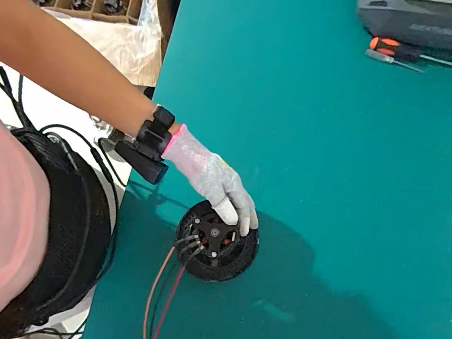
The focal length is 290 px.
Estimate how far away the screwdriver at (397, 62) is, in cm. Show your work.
Edge pixels: (365, 52), (423, 71)
True span across the view ≈ 12.2 cm
Apparent span = √((423 - 365)² + (71 - 52)²) = 61 px
Distance = focal length · true span / apparent span = 290 · 12.2 / 61 = 58.0 cm
